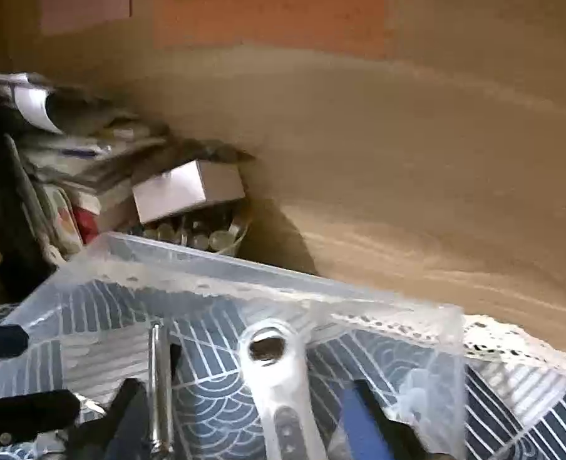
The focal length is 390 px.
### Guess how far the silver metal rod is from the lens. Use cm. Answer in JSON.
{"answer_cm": 22.2}

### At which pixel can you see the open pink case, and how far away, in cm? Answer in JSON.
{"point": null, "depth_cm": null}

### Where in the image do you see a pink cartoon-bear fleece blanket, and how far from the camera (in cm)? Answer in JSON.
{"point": null, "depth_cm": null}

